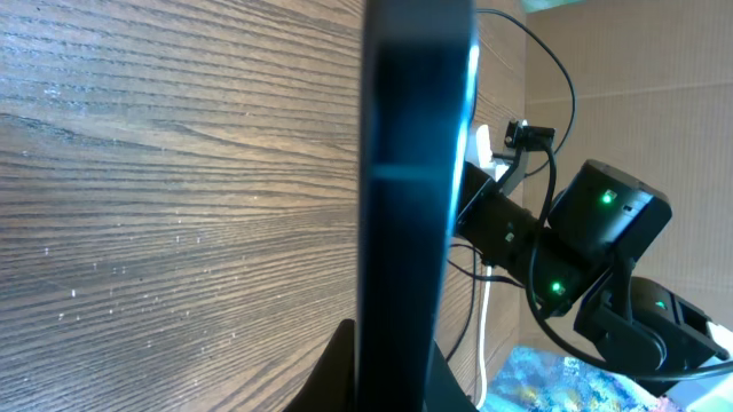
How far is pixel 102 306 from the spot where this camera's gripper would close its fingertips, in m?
0.158

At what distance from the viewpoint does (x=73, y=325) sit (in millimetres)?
173

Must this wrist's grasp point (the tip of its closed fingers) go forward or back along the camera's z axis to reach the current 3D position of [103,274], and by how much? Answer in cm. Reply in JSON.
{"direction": "forward", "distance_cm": 8.7}

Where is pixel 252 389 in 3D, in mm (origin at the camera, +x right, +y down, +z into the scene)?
(-81, 129, 260)

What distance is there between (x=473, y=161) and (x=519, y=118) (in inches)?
15.05

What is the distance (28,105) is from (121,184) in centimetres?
4.8

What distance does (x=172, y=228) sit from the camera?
0.210m

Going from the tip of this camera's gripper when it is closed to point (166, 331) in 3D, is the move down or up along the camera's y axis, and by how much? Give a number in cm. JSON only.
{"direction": "down", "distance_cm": 3.7}

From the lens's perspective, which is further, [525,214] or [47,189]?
[525,214]

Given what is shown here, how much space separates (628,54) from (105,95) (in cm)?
94.9

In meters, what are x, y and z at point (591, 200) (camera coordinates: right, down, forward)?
(0.173, -0.005, 0.284)

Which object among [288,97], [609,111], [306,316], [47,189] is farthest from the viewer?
[609,111]

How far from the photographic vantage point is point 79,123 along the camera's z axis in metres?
0.172

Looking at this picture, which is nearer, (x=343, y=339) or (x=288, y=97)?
(x=343, y=339)

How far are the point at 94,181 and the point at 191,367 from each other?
12.1 cm

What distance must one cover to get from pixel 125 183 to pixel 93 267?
0.143 ft

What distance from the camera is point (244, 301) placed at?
252mm

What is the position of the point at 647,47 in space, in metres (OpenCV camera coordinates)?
(0.582, -0.331, 0.763)

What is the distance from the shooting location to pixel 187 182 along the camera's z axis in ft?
0.707

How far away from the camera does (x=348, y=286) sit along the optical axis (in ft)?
1.138

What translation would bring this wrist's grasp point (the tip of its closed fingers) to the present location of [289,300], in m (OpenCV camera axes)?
(-0.059, 0.038, 0.191)

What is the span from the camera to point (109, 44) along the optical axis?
0.181 metres

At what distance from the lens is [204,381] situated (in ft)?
0.752

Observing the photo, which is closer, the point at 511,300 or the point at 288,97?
the point at 288,97

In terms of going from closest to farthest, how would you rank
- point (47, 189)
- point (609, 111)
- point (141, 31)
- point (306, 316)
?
point (47, 189)
point (141, 31)
point (306, 316)
point (609, 111)

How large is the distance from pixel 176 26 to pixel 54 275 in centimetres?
14.3

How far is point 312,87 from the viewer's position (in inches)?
11.70
